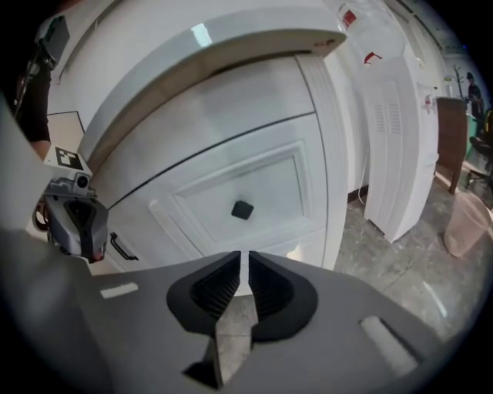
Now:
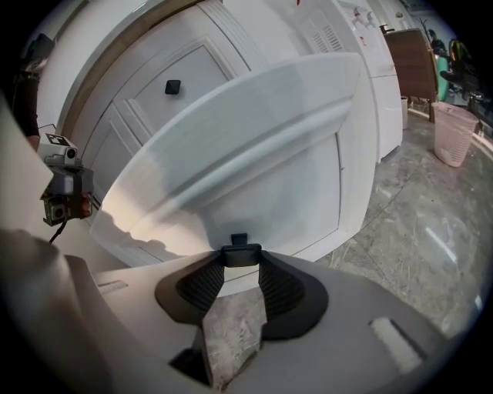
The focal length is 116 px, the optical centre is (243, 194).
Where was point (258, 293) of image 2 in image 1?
hidden
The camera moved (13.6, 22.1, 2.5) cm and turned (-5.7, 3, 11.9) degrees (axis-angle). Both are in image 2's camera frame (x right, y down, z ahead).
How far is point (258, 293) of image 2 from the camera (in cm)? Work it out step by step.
Match in image 1: hidden, so can't triangulate
Depth by eye ≈ 33.3 cm
